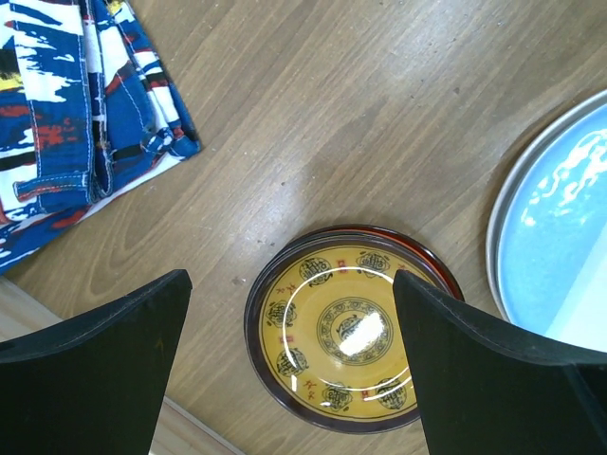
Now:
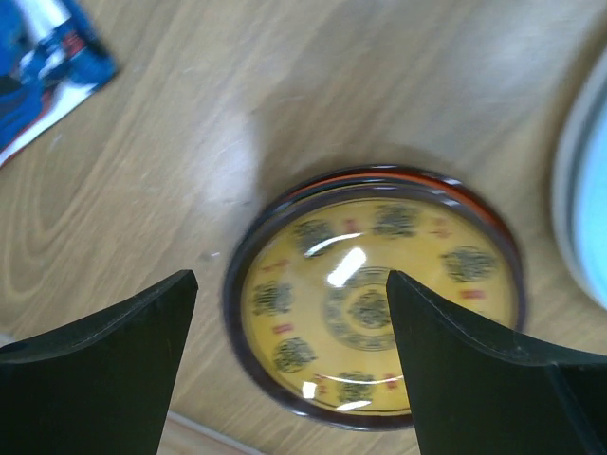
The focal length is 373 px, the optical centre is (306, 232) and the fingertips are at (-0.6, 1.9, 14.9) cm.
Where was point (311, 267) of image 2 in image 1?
[312, 293]
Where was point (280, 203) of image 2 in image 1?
[295, 243]
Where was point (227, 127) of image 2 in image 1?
[266, 191]
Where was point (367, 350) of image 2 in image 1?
[348, 364]
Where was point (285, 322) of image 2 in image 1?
[288, 334]
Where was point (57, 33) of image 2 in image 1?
[169, 126]
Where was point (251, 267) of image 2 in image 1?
[268, 287]
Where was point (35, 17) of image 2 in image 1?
[160, 116]
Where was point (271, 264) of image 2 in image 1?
[284, 287]
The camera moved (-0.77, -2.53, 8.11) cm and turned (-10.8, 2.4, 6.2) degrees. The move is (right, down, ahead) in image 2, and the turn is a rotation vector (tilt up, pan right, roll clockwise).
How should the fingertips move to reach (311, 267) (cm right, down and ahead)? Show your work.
Match in image 1: (312, 293)
Lens distortion: small
Corrected for the turn = (312, 293) rotated by (10.8, -2.4, -6.2) degrees = (299, 222)
Disparity in y = 222 − 267 = -45 px
Pixels from centre = 222 − 232 = -10 px
Depth = (focal length × move down − pixels from centre × move ahead) / disparity = (373 × (-2.53) − (-10) × 8.11) / (-45) = (-943.69 − (-81.1)) / (-45) = -862.59 / (-45) = 19.2 cm
Right of the camera = (x − centre x) × depth / focal length = (311 − 306) × 19.2 / 373 = 0.3 cm
Down from the camera = (y − centre y) × depth / focal length = (267 − 232) × 19.2 / 373 = 1.8 cm
From the fingertips = (right, down, depth) − fingertips = (0.3, 1.8, 19.2) − (-0.6, 1.9, 14.9) = (0.9, -0.1, 4.3) cm
Between the fingers? no
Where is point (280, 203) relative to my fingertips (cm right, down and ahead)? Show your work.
Match in image 1: (295, 243)
Lens distortion: small
Corrected for the turn = (295, 243) rotated by (10.8, -2.4, -6.2) degrees = (277, 174)
Disparity in y = 174 − 203 = -29 px
Pixels from centre = 174 − 232 = -58 px
Depth = (focal length × move down − pixels from centre × move ahead) / disparity = (373 × (-2.53) − (-58) × 8.11) / (-29) = (-943.69 − (-470.38)) / (-29) = -473.31 / (-29) = 16.3 cm
Right of the camera = (x − centre x) × depth / focal length = (280 − 306) × 16.3 / 373 = -1.1 cm
Down from the camera = (y − centre y) × depth / focal length = (203 − 232) × 16.3 / 373 = -1.3 cm
From the fingertips = (right, down, depth) − fingertips = (-1.1, -1.3, 16.3) − (-0.6, 1.9, 14.9) = (-0.5, -3.2, 1.4) cm
Between the fingers? no
